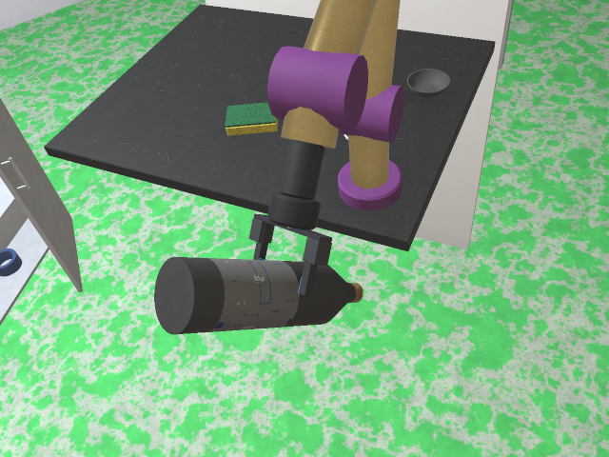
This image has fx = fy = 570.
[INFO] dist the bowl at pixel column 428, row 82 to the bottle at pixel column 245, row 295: 83.8cm
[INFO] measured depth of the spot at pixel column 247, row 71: 142.1cm
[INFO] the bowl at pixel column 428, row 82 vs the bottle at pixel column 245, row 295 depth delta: 63.8cm
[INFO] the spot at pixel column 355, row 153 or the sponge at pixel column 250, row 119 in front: the spot at pixel column 355, row 153
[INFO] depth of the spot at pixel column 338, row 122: 69.0cm
